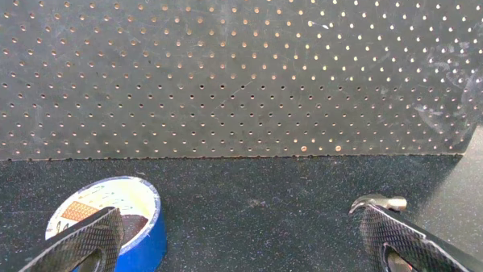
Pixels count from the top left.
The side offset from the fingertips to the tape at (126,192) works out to twelve centimetres to the left.
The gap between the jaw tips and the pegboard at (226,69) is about twenty-four centimetres.
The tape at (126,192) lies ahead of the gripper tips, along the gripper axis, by thirteen centimetres.
